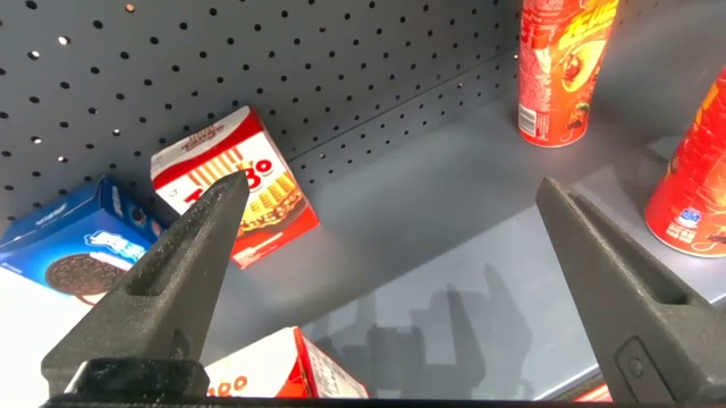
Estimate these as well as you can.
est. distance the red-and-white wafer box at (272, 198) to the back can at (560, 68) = 0.265 m.
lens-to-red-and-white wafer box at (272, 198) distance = 0.325 m.
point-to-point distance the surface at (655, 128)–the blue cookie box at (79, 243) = 0.514 m.
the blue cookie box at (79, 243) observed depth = 0.275 m.
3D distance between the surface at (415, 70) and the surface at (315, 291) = 0.232 m.
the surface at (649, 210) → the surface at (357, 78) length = 0.272 m.
